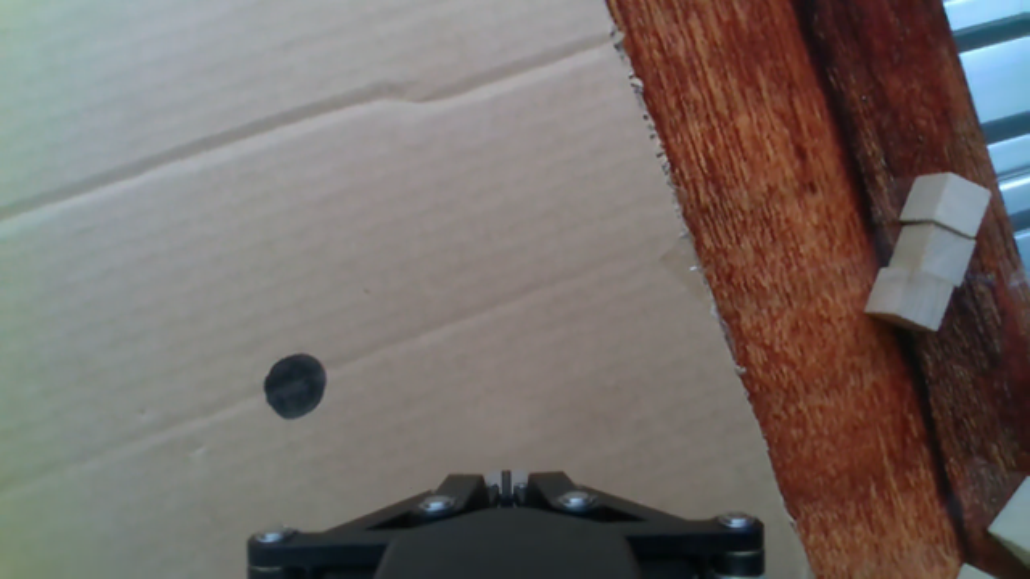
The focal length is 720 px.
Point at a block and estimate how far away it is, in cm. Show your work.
Location: (945, 201)
Edge pixels: (941, 224), (952, 174)
Span in the image = √((952 - 941)² + (224 - 174)²) = 51 px
Physical span ≈ 2.0 cm
Depth = focal length × physical span / span in the image = 720 × 2.0 / 51 = 28.2 cm
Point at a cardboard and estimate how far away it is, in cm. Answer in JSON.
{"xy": [345, 182], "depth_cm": 26.1}
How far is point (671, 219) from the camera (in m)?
0.279
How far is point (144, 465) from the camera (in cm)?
25.5
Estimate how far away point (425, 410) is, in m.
0.266
